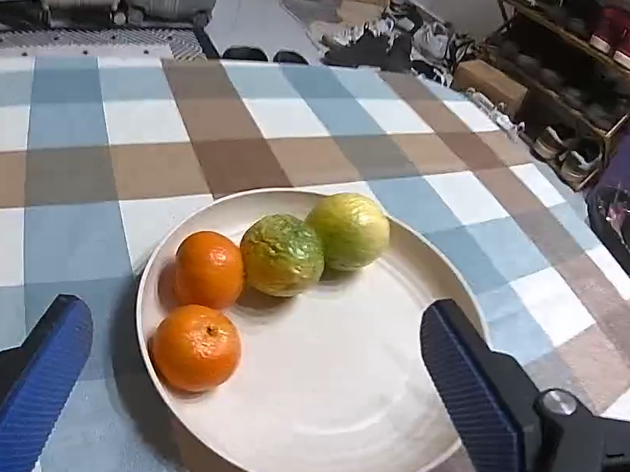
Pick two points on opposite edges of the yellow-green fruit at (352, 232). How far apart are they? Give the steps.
Actual size: about 4.7 cm
Edges: (336, 194), (366, 265)
Size in the image = sqrt((366 - 336)^2 + (265 - 194)^2) = 77 px
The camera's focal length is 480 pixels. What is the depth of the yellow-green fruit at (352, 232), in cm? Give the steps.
Depth = focal length * actual size / size in the image = 480 * 4.7 / 77 = 29.3 cm
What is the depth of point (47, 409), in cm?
8.6
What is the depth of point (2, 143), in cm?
33.8
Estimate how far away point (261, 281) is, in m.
0.252
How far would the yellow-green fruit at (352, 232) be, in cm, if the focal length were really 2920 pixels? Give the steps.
Depth = focal length * actual size / size in the image = 2920 * 4.7 / 77 = 178.2 cm
